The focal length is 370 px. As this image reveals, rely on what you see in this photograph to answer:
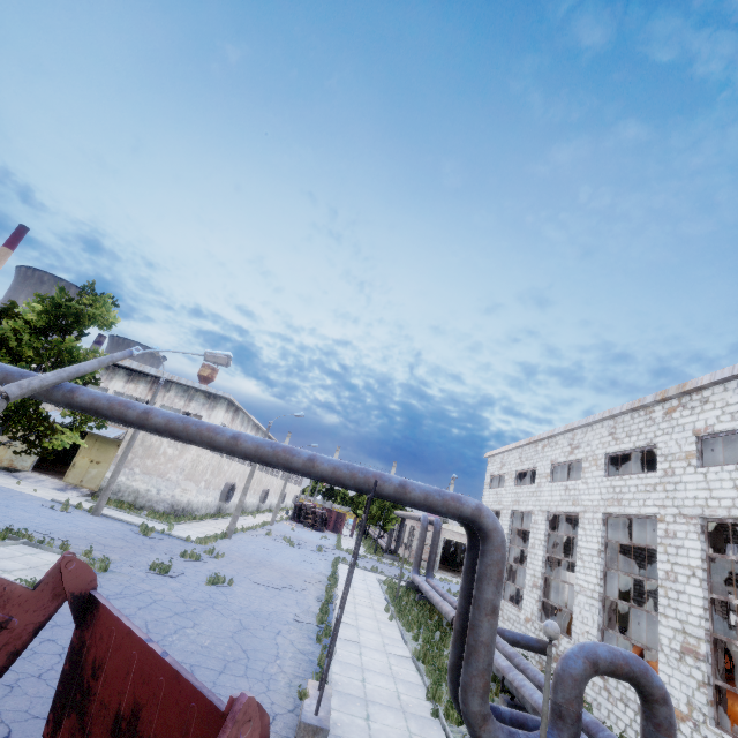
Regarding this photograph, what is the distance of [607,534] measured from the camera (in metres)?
15.1

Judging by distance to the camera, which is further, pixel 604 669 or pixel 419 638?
pixel 419 638

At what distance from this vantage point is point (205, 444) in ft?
28.5

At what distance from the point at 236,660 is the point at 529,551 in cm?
1633

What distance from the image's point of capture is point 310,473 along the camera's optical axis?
8.58m

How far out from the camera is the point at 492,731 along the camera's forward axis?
7.11 metres

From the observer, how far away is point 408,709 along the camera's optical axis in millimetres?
9766

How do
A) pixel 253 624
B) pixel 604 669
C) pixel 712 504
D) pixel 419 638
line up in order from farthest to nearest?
pixel 419 638 → pixel 253 624 → pixel 712 504 → pixel 604 669

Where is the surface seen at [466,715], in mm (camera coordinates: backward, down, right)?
(-7254, 6812, 1915)

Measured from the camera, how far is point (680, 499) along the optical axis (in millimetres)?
12008

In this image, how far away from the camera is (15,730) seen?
5680 mm

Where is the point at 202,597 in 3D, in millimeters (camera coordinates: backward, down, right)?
(-13531, 8394, -6110)

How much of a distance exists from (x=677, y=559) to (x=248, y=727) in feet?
47.3

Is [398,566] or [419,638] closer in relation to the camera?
[419,638]

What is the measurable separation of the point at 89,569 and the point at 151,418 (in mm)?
5082

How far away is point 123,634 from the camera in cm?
361

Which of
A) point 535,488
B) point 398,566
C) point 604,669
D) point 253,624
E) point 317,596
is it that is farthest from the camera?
point 398,566

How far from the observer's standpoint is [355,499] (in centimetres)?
7300

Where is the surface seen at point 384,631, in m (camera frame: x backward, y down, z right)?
(-15.80, 11.23, 0.67)

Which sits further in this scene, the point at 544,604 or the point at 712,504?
the point at 544,604

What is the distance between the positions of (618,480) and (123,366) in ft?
116

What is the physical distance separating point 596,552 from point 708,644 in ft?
16.6

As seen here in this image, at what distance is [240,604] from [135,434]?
14.5 meters
